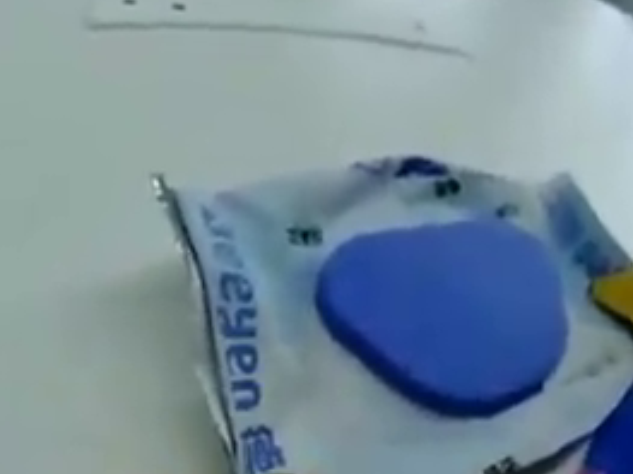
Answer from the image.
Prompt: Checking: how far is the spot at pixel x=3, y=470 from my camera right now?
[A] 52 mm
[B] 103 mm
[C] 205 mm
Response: B

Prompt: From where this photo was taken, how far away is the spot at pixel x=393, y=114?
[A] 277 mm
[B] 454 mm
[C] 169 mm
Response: A

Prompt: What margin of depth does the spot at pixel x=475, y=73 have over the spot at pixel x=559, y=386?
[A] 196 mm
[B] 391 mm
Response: A

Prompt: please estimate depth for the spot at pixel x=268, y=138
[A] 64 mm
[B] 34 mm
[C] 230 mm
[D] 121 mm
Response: C

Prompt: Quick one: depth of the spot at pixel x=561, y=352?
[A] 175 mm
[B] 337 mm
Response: A

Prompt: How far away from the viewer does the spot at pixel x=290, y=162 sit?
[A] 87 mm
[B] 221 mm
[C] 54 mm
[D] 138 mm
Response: B

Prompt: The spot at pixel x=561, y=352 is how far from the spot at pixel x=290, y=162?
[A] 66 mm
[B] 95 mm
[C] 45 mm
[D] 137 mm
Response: D

